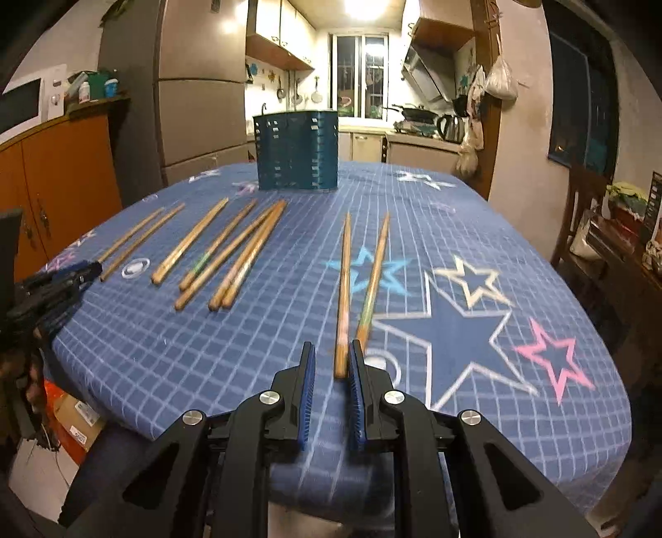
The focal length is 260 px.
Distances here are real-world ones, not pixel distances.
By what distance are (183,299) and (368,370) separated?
0.473 feet

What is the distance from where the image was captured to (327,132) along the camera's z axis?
352 millimetres

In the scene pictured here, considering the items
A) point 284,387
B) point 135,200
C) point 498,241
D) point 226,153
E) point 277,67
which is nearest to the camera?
point 284,387

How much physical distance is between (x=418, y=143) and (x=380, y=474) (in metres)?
1.62

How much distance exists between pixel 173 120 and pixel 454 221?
96.3 centimetres

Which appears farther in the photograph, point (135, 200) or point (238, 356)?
point (135, 200)

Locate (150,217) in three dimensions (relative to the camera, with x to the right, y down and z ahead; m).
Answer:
(-0.304, -0.109, 0.344)

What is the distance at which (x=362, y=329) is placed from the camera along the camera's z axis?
0.15 meters

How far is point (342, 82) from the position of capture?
2638 mm

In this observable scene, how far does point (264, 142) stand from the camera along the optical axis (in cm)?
37.1

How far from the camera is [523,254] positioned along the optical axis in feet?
0.78

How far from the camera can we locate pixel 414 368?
126 millimetres

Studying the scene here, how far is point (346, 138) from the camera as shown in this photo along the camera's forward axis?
2.62m

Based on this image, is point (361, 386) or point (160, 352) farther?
point (160, 352)

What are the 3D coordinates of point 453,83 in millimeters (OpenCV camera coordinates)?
(1000, -1610, 1418)

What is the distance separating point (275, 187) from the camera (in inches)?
16.31

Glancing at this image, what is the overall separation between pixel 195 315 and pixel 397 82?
11.726ft
